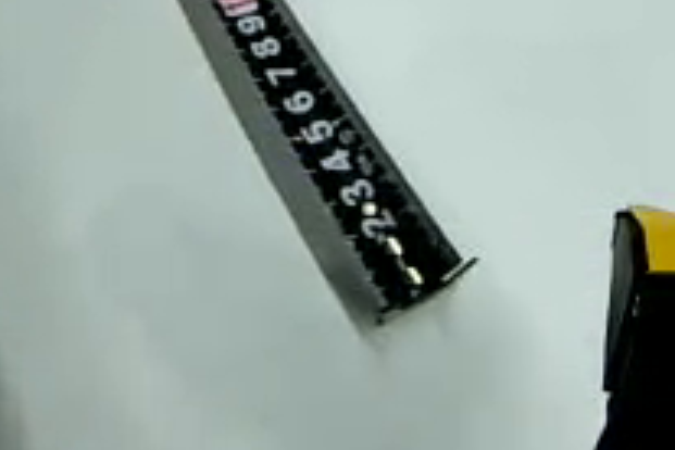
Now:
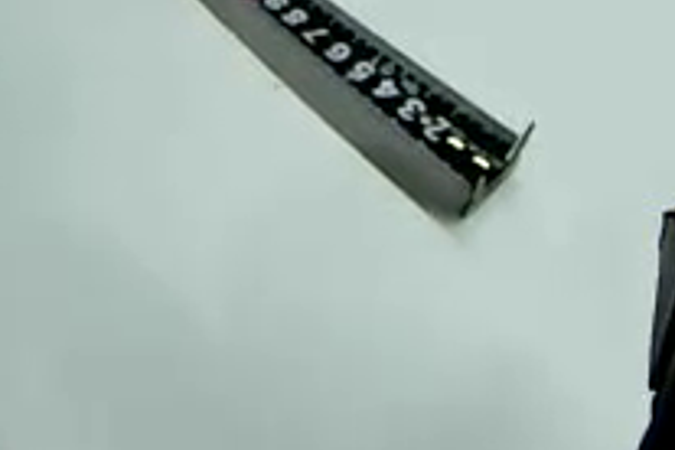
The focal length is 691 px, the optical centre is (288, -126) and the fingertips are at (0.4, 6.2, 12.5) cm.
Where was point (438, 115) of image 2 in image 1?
[384, 208]
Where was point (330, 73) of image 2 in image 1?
[280, 128]
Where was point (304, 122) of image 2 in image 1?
[247, 171]
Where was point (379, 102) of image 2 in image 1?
[323, 177]
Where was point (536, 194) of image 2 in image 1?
[471, 312]
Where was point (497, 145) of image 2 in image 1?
[437, 260]
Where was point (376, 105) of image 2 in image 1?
[317, 181]
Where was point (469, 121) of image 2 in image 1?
[415, 225]
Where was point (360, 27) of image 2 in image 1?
[331, 77]
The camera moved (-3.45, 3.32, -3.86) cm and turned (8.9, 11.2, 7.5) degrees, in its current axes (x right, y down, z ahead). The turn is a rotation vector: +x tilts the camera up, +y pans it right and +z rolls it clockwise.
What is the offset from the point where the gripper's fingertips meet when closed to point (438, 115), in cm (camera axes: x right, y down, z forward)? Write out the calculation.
Same point in image 1: (384, 208)
Lens distortion: large, but it mostly cancels out here
Without the rotation = (384, 208) rotated by (-8.9, -11.2, -7.5) degrees = (304, 338)
Shift in y = 338 − 115 = 223 px
Pixels from centre = 338 − (-126) = 464 px
Depth = (focal length × move down − pixels from centre × move ahead) / shift = (691 × 3.32 − 464 × (-3.86)) / 223 = (2294.12 − (-1791.04)) / 223 = 4085.16 / 223 = 18.3 cm
Right of the camera ≈ 4.2 cm
Down from the camera ≈ 6.8 cm
From the fingertips = (right, down, depth) − fingertips = (4.2, 6.8, 18.3) − (0.4, 6.2, 12.5) = (3.8, 0.6, 5.8) cm
Would closing now pinch that exact spot? no
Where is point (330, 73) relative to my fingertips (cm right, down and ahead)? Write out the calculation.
Same point in image 1: (280, 128)
Lens distortion: small
Without the rotation = (280, 128) rotated by (-8.9, -11.2, -7.5) degrees = (181, 272)
Shift in y = 272 − 73 = 199 px
Pixels from centre = 272 − (-126) = 398 px
Depth = (focal length × move down − pixels from centre × move ahead) / shift = (691 × 3.32 − 398 × (-3.86)) / 199 = (2294.12 − (-1536.28)) / 199 = 3830.4 / 199 = 19.2 cm
Right of the camera ≈ 1.2 cm
Down from the camera ≈ 5.7 cm
From the fingertips = (right, down, depth) − fingertips = (1.2, 5.7, 19.2) − (0.4, 6.2, 12.5) = (0.8, -0.5, 6.7) cm
Would closing now pinch that exact spot? no
